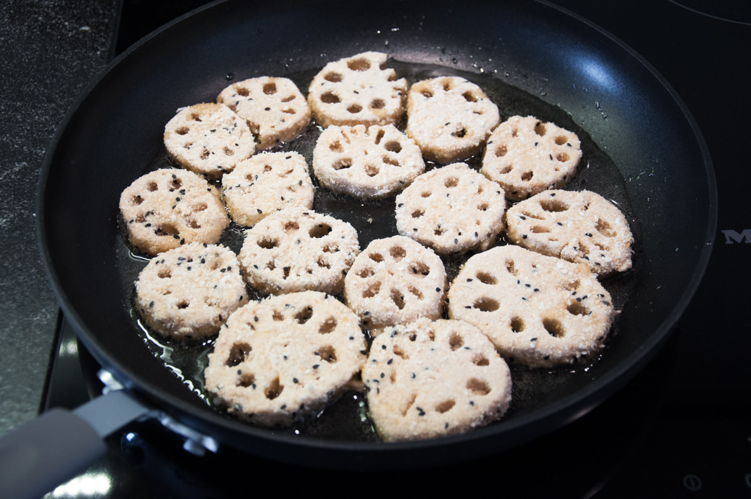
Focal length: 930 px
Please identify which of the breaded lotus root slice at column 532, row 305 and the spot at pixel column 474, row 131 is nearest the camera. breaded lotus root slice at column 532, row 305
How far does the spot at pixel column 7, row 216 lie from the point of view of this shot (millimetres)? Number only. 426
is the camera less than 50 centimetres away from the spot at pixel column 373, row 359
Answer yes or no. yes
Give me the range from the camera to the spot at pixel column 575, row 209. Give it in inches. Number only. 16.4
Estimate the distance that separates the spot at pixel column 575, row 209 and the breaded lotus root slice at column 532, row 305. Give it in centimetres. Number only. 6.0
